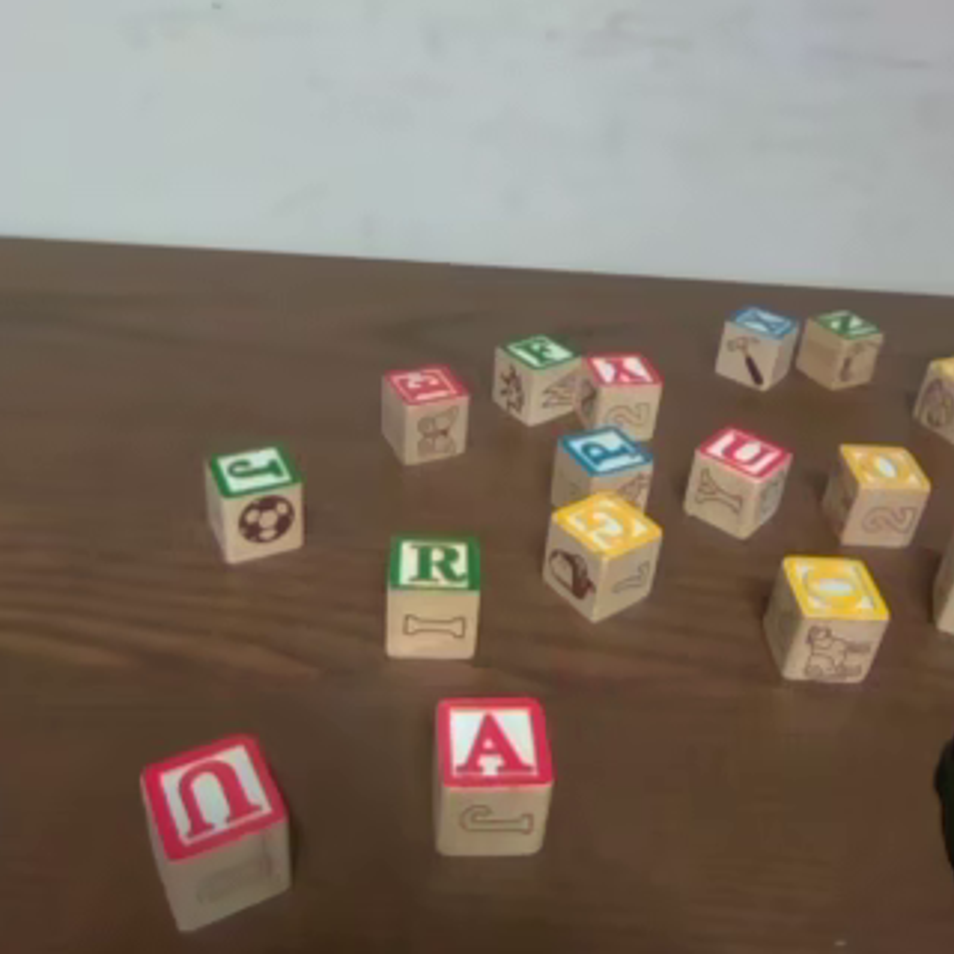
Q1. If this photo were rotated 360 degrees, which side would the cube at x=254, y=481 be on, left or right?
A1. Left.

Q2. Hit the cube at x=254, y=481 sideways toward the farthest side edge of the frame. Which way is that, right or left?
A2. Right.

